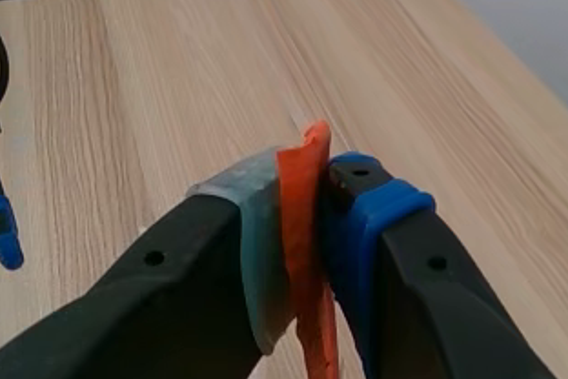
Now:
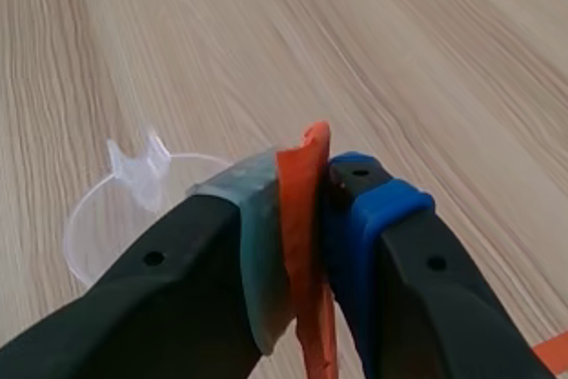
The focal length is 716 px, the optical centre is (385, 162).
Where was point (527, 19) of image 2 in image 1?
[516, 119]
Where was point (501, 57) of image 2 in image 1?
[490, 156]
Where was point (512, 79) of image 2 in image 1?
[498, 177]
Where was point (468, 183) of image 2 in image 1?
hidden
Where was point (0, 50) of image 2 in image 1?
[38, 117]
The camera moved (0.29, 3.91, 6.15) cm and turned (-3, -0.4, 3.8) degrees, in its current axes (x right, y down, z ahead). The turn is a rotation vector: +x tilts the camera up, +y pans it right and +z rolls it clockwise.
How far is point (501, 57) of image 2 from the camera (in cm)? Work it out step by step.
Same point in image 1: (490, 156)
Lens distortion: small
Corrected for the turn = (490, 156) rotated by (3, 0.4, -3.8) degrees = (493, 111)
Parallax in y = 111 - 57 = 54 px
Pixels from centre = 111 - 162 = -51 px
Depth = (focal length * move down - pixels from centre * move ahead) / parallax = (716 * 3.91 - (-51) * 6.15) / 54 = (2799.56 - (-313.65)) / 54 = 3113.21 / 54 = 57.7 cm
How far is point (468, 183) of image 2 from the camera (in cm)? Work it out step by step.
Same point in image 1: hidden, so can't triangulate
Estimated depth ≈ 47.0 cm
